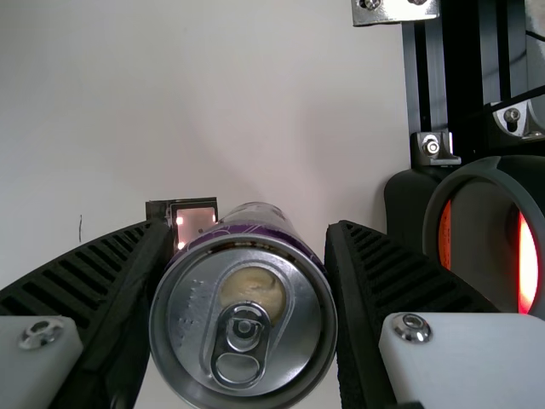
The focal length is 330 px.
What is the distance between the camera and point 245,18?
0.871 ft

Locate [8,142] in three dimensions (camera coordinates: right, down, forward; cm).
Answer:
(-21.6, -4.6, 27.0)

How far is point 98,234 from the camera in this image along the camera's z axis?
10.83 inches

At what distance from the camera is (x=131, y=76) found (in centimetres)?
26.7

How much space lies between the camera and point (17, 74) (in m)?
0.266

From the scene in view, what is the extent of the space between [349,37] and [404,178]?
0.400ft

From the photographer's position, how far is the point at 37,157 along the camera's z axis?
270mm

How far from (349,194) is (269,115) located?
0.092 meters

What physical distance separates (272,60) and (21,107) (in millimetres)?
208

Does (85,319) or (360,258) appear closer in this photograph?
(85,319)

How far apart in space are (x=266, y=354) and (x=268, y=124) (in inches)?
7.98

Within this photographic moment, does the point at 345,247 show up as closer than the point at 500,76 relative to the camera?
Yes

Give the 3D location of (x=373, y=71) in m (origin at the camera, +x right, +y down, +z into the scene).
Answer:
(0.082, -0.104, 0.269)

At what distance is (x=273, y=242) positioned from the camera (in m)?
0.100

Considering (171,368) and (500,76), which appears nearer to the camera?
(171,368)

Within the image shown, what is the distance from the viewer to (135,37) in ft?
0.871

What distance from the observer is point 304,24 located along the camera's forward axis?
0.874ft

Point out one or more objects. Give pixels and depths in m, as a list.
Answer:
- purple can (248,298): 0.100 m
